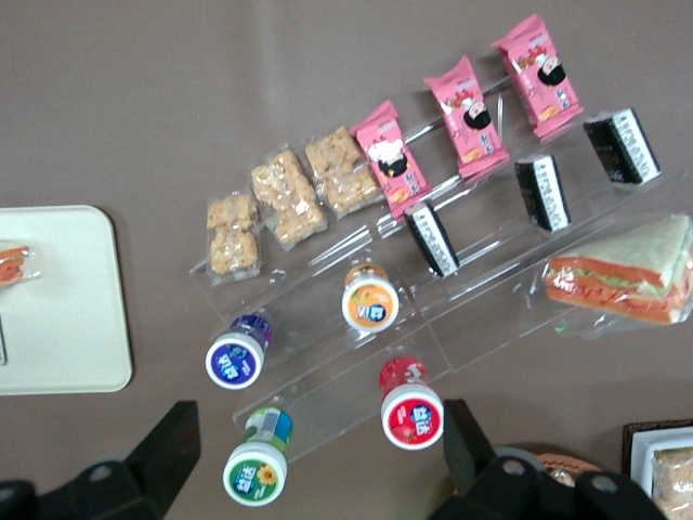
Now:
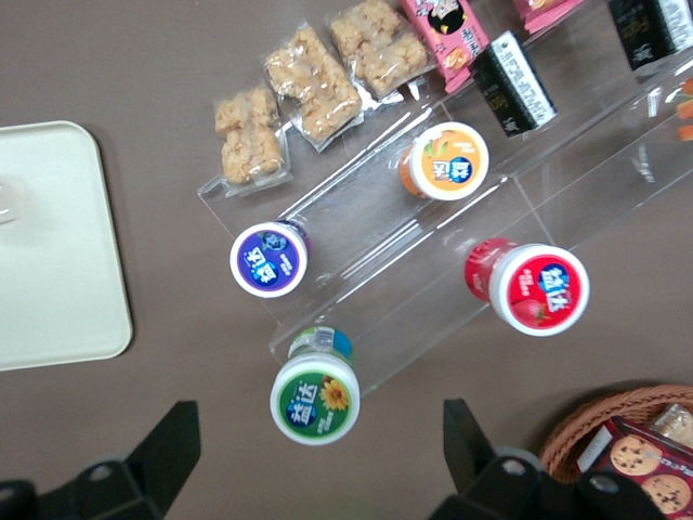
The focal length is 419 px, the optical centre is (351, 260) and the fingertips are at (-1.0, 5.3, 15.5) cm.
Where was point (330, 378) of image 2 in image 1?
[264, 464]
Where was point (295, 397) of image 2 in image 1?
[240, 474]
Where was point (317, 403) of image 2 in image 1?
[255, 479]
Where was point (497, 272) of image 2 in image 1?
[385, 402]
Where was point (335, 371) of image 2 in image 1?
[268, 459]
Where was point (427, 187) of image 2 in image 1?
[351, 322]
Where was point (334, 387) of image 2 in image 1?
[267, 470]
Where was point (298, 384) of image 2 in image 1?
[242, 466]
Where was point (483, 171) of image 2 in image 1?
[394, 314]
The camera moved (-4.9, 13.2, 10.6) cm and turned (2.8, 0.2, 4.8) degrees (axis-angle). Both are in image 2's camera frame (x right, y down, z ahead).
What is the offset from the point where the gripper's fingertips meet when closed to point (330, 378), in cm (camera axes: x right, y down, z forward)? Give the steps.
Match in image 1: (264, 464)
Lens distortion: small
Without the rotation = (264, 464) rotated by (-2.8, -0.2, -4.8) degrees = (279, 497)
Parallax in y = 497 − 378 = 119 px
Pixels from centre = 497 − 260 = 237 px
Depth = (focal length × move down − pixels from centre × move ahead) ÷ parallax = (419 × 13.2 − 237 × 10.6) ÷ 119 = (5530.8 − 2512.2) ÷ 119 = 3018.6 ÷ 119 = 25.4 cm
Right of the camera = (x − centre x) × depth ÷ focal length = (330 − 351) × 25.4 ÷ 419 = -1.3 cm
Down from the camera = (y − centre y) × depth ÷ focal length = (378 − 260) × 25.4 ÷ 419 = 7.2 cm
From the fingertips = (right, down, depth) − fingertips = (-1.3, 7.2, 25.4) − (-1.0, 5.3, 15.5) = (-0.3, 1.9, 9.9) cm
Is that point where the fingertips would close? no
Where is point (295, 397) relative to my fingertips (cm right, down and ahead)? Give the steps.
Match in image 1: (240, 474)
Lens distortion: small
Without the rotation = (240, 474) rotated by (-2.8, -0.2, -4.8) degrees = (255, 510)
Parallax in y = 510 − 397 = 113 px
Pixels from centre = 510 − 260 = 250 px
Depth = (focal length × move down − pixels from centre × move ahead) ÷ parallax = (419 × 13.2 − 250 × 10.6) ÷ 113 = (5530.8 − 2650) ÷ 113 = 2880.8 ÷ 113 = 25.5 cm
Right of the camera = (x − centre x) × depth ÷ focal length = (295 − 351) × 25.5 ÷ 419 = -3.4 cm
Down from the camera = (y − centre y) × depth ÷ focal length = (397 − 260) × 25.5 ÷ 419 = 8.3 cm
From the fingertips = (right, down, depth) − fingertips = (-3.4, 8.3, 25.5) − (-1.0, 5.3, 15.5) = (-2.4, 3.0, 10.0) cm
Is that point where the fingertips would close? no
